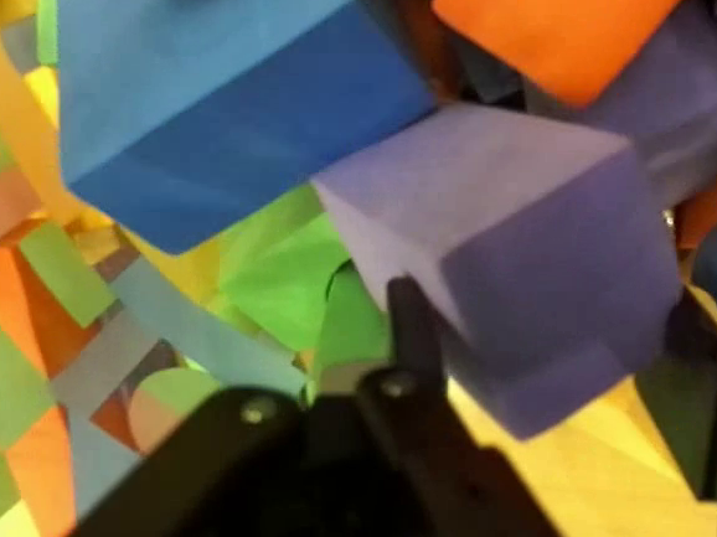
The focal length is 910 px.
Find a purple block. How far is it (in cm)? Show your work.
Pixel: (496, 206)
Edges: (431, 301), (649, 188)
Apparent size = √((649 - 431)² + (301 - 188)²) = 246 px
Actual size ≈ 4.1 cm
Distance from the camera = focal length · actual size / apparent size = 910 · 4.1 / 246 = 15.2 cm
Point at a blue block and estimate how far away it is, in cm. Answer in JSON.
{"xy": [293, 91], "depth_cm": 17.8}
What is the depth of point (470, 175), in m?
0.161
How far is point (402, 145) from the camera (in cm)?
18.6
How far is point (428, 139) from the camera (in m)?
0.183
